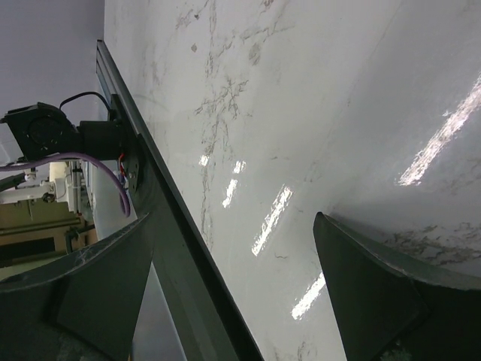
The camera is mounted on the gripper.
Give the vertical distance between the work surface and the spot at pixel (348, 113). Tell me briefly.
Relative to the work surface, the height of the spot at pixel (348, 113) is 0.0 centimetres.
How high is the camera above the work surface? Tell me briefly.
The camera is 11.7 centimetres above the work surface.
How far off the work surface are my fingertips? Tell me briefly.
The fingertips are 3.9 centimetres off the work surface.
